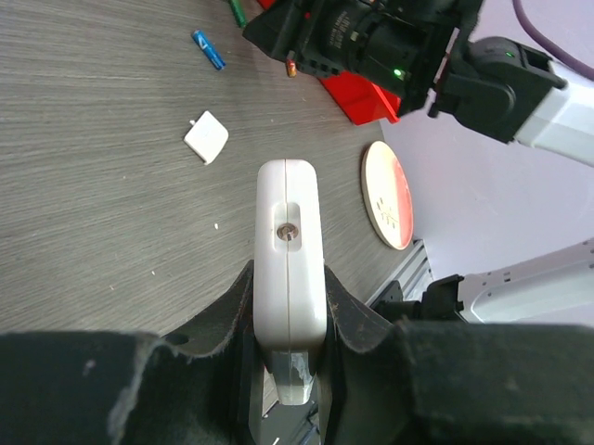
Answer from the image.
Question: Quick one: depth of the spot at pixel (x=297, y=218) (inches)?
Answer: 3.6 inches

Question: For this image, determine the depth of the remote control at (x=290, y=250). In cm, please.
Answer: 8.9 centimeters

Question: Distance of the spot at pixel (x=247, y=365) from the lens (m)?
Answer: 0.083 meters

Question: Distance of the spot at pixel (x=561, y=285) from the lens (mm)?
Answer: 394 millimeters

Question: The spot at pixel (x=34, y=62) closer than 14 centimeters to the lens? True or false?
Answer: False

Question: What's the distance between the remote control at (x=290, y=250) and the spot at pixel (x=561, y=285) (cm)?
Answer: 42.6 centimeters

